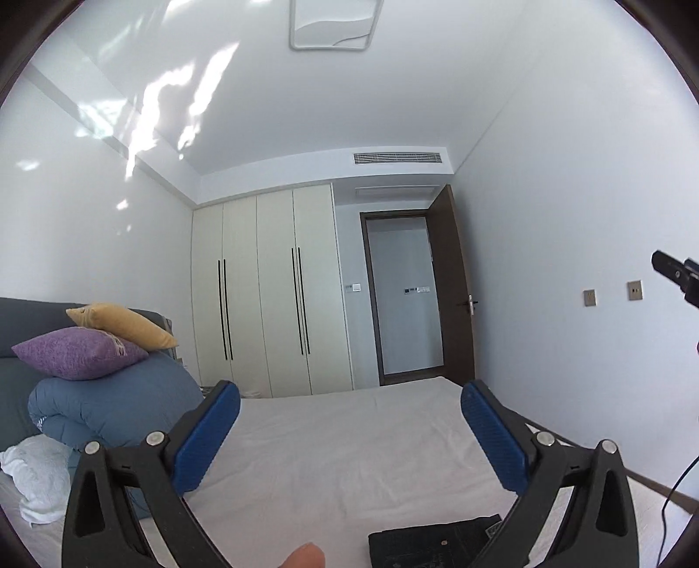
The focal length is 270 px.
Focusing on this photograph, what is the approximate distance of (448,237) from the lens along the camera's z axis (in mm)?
2714

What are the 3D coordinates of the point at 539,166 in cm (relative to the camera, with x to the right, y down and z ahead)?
(127.6, -90.9, 130.2)

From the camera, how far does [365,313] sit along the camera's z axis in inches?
127.78

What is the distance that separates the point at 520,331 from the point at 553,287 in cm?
54.8

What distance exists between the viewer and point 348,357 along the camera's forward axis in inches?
103.26

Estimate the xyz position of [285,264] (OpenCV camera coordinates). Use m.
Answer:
(-0.653, -0.376, 2.684)

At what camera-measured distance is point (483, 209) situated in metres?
2.178

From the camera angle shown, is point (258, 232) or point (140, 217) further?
point (258, 232)

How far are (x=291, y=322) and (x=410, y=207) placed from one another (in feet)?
7.179

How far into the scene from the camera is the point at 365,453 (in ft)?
2.766

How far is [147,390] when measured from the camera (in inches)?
25.43

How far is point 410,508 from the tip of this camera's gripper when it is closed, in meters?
0.607

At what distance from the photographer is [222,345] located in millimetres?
2643

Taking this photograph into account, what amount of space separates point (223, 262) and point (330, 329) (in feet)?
4.586

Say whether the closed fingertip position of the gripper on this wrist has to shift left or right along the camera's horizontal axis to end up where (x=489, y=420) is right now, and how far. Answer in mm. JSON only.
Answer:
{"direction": "right", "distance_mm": 52}

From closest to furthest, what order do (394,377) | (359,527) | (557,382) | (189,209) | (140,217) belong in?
1. (359,527)
2. (557,382)
3. (140,217)
4. (189,209)
5. (394,377)

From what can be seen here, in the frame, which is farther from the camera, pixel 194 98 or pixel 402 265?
pixel 402 265

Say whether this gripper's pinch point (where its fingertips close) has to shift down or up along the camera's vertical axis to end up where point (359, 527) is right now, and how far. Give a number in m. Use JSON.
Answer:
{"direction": "down", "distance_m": 0.480}

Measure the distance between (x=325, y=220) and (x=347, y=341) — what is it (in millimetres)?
1271

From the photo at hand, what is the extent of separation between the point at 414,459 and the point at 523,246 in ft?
5.677

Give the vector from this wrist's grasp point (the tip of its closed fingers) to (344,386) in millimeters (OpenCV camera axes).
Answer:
(-53, 813, 2472)

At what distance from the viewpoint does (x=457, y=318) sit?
2736mm

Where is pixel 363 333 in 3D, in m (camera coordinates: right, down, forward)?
(0.168, 0.383, 3.216)

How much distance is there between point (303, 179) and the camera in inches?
104.30

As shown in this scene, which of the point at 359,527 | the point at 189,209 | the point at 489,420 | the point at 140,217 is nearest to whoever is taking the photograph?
the point at 489,420

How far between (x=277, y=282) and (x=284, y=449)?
6.508 ft

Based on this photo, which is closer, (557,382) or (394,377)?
(557,382)
